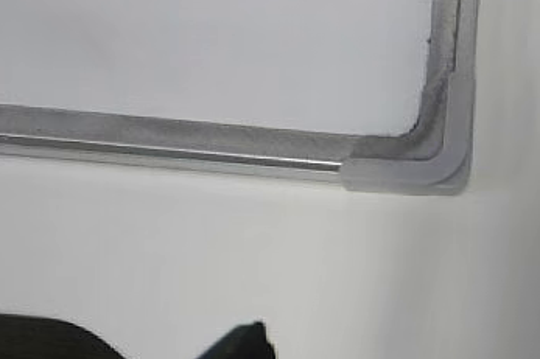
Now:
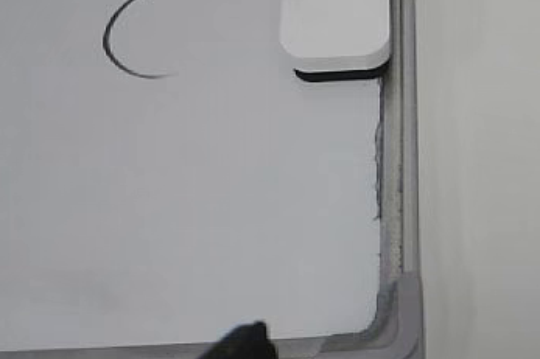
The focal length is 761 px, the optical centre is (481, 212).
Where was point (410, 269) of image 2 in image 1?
[463, 67]
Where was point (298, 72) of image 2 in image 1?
out of view
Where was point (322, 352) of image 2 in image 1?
[354, 156]
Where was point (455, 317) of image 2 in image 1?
[509, 129]
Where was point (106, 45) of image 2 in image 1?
out of view
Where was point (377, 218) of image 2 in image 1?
out of view
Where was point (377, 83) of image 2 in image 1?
out of view
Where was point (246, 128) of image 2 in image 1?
out of view
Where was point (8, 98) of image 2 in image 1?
out of view
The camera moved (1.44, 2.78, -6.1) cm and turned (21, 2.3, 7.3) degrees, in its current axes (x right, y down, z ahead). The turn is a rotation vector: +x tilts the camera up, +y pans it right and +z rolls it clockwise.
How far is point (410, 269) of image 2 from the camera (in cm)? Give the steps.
Match in image 1: (463, 67)
Lens distortion: small
Corrected for the turn = (463, 67) rotated by (-21, -2.3, -7.3) degrees = (432, 354)
Shift in y = 354 - 269 = 85 px
Pixels from centre = 354 - 212 = 142 px
Depth = (focal length * move down - pixels from centre * move ahead) / shift = (761 * 2.78 - 142 * (-6.1)) / 85 = (2115.58 - (-866.2)) / 85 = 2981.78 / 85 = 35.1 cm
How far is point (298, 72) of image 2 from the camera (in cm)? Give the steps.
Match in image 1: out of view, so can't triangulate
Depth ~ 43.1 cm
